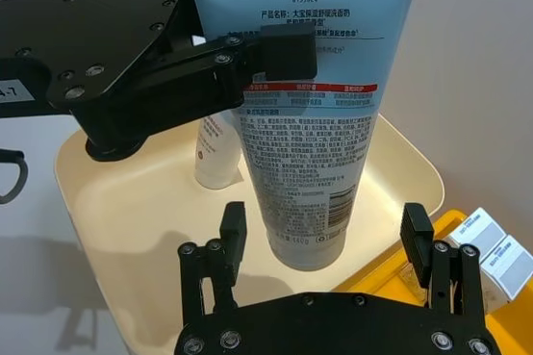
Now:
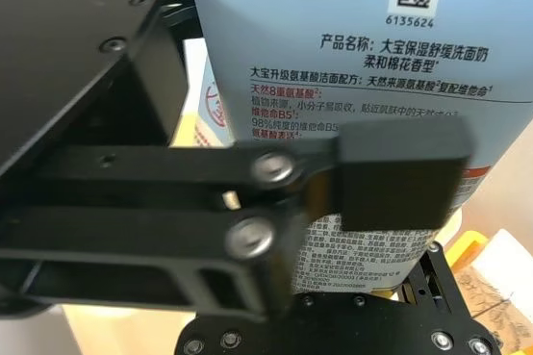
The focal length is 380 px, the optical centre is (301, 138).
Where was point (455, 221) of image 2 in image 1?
[438, 199]
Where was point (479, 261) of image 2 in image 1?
[456, 232]
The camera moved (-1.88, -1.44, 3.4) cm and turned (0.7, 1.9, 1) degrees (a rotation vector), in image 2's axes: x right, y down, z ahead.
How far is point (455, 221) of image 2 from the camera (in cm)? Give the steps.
Same point in image 1: (438, 199)
Lens distortion: small
Corrected for the turn = (438, 199) rotated by (-0.7, -1.9, -1) degrees = (425, 201)
Disparity in x = 425 - 455 = -30 px
Pixels from centre = 425 - 301 = 124 px
Depth = (focal length · move right - pixels from centre · move ahead) / disparity = (380 · (-1.88) - 124 · 3.4) / (-30) = (-714.4 - 421.6) / (-30) = -1136 / (-30) = 37.9 cm
